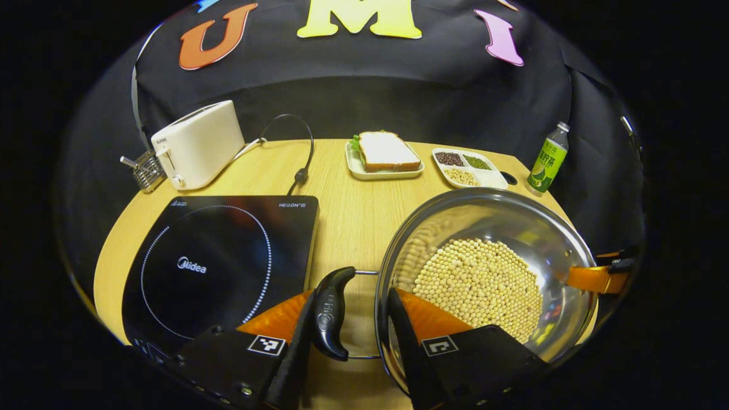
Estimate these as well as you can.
[request] Estimate the distance between the camera and the black induction cooktop at (218, 261). Report lengths in centimetres. Digits only.
[reply] 15.4
[request] Depth order question: does the plate at (384, 176) come after the round wooden table at (337, 217) going away from the camera?
[reply] yep
[request] How far back from the lens is the black handle at (330, 314), in centimetres? Digits only.
[reply] 10.6
[request] What is the direct line distance between the round wooden table at (337, 217) and the plate at (384, 176), in centimetres? Digits only.
[reply] 12.7
[request] Let me check the distance from the white toaster at (196, 143) to the black induction cooktop at (218, 261). Report lengths in centimetres. Digits only.
[reply] 27.6
[request] Where along the depth axis is the white toaster at (196, 143), counting from the camera, in centimetres? Digits only.
[reply] 25.5
[request] Is the spot at pixel (448, 116) more in the foreground than the spot at pixel (267, 321)?
[reply] nope
[request] Which lies at the greater depth: the spot at pixel (360, 302) or the spot at pixel (399, 81)?
[reply] spot at pixel (399, 81)
